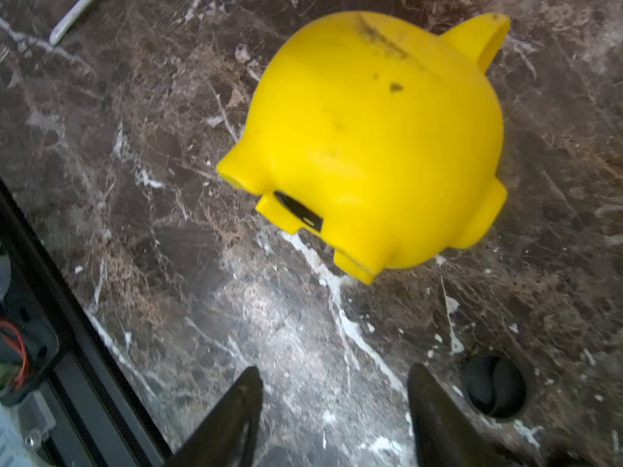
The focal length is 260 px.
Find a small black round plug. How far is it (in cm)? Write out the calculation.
Position in the image: (494, 388)
Opposite edges: (473, 406), (516, 365)
Apparent size = sqrt((516 - 473)^2 + (406 - 365)^2) = 59 px
True size ≈ 3.4 cm
Depth = focal length * true size / apparent size = 260 * 3.4 / 59 = 15.0 cm
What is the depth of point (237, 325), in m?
0.189
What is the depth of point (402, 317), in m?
0.169
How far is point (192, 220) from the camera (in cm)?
20.6
